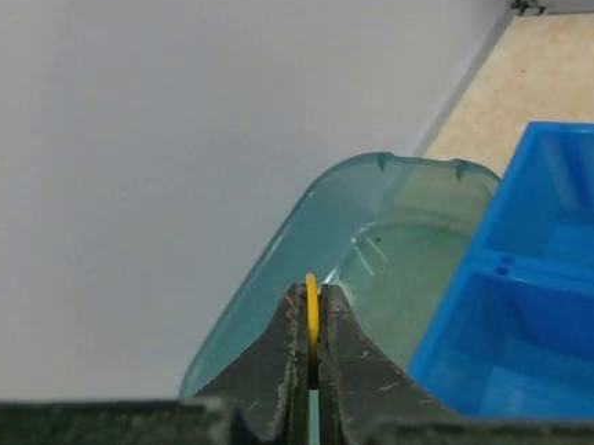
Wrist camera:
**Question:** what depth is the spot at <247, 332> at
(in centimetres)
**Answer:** 63.8 centimetres

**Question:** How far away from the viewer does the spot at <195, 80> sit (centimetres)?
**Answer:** 55.7 centimetres

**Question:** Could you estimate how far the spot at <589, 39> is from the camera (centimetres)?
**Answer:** 72.0 centimetres

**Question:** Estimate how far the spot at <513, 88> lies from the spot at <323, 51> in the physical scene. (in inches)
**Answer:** 10.2 inches

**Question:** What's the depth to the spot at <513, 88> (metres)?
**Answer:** 0.738 metres

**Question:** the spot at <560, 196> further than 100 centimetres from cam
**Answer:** Nope

